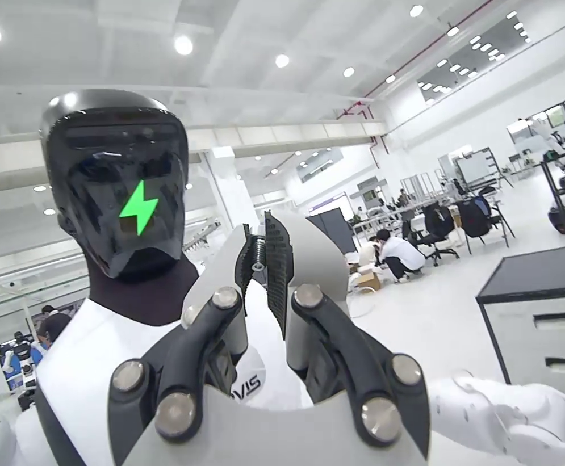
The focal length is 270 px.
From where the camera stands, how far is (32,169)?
401.4 cm

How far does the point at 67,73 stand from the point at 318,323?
5.301 m

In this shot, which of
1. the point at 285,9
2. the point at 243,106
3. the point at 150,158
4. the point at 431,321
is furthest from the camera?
the point at 243,106

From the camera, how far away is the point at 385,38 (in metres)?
5.379

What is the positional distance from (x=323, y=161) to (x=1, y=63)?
6.191 meters

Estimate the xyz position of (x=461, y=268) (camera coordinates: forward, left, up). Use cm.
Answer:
(338.6, -224.3, -46.1)

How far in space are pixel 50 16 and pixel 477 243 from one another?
620.2 cm

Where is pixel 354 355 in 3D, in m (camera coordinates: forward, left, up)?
(0.070, -0.018, -0.032)

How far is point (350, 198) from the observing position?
22.237ft

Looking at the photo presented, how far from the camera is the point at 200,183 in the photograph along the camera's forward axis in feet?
19.280

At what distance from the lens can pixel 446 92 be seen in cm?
642.2

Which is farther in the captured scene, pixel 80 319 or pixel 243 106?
pixel 243 106

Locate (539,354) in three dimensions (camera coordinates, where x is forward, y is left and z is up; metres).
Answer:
(0.686, -0.685, -0.327)

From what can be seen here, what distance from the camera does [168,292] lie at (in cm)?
34.7

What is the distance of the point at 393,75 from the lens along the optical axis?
6.587 m

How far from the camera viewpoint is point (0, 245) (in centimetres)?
512.6

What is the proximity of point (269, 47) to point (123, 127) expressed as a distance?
538.7 centimetres

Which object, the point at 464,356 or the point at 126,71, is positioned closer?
the point at 464,356

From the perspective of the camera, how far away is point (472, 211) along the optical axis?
3150 millimetres

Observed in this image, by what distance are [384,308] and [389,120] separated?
6.085 metres

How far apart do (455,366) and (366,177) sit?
5.736 metres

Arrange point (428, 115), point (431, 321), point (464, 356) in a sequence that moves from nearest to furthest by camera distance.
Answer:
point (464, 356) → point (431, 321) → point (428, 115)

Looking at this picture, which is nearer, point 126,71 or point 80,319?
point 80,319
